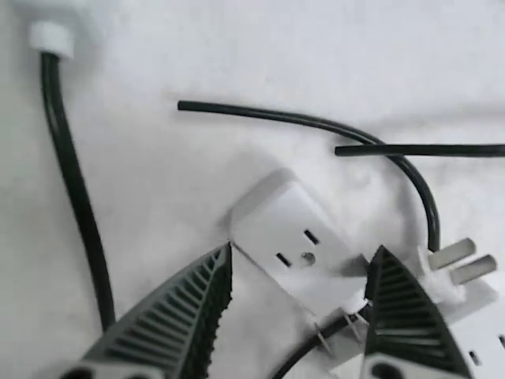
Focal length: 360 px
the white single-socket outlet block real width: 1 in
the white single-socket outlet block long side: 2 in
